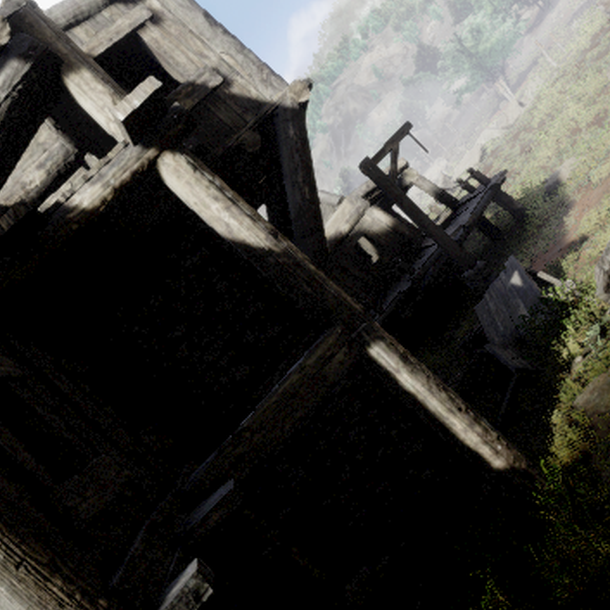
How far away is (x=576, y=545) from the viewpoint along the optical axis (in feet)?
15.2

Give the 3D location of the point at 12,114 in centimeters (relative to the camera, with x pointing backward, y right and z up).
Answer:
(-539, -268, 175)

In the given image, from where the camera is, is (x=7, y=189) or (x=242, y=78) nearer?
(x=242, y=78)

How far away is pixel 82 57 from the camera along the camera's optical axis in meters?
5.64

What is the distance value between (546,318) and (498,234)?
37.2 feet

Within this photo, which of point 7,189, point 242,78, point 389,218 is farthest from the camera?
point 389,218

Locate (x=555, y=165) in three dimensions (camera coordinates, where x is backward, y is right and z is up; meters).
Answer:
(-20.04, 9.26, 5.09)

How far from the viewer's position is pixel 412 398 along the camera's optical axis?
215 inches

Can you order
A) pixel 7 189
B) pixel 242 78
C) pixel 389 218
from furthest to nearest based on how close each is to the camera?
pixel 389 218 > pixel 7 189 > pixel 242 78

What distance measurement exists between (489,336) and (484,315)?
0.66 meters

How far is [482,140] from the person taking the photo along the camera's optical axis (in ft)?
127

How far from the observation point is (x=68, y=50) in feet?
18.4

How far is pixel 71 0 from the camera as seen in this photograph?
8.00 meters

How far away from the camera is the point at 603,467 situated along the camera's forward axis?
5190mm

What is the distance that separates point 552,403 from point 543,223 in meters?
9.96

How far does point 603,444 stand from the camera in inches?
212

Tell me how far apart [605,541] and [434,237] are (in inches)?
365

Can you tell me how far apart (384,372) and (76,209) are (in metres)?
3.31

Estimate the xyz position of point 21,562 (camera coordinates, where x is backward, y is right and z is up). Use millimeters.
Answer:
(-2708, -1364, -1258)

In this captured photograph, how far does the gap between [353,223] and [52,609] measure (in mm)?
17023

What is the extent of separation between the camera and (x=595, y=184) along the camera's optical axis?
13392 mm
